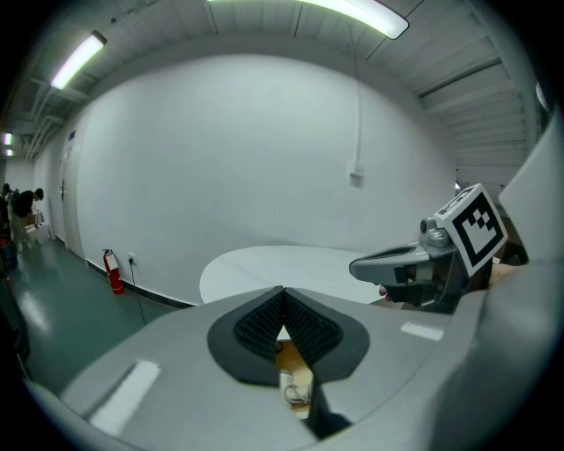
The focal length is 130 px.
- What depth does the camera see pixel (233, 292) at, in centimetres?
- 38.3 centimetres
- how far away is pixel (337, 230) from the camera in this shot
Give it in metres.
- 0.947 metres
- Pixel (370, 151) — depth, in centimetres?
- 86.7 centimetres
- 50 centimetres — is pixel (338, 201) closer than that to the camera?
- no
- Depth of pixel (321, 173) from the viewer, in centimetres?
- 86.2 centimetres
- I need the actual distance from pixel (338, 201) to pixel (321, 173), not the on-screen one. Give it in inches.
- 9.2 inches
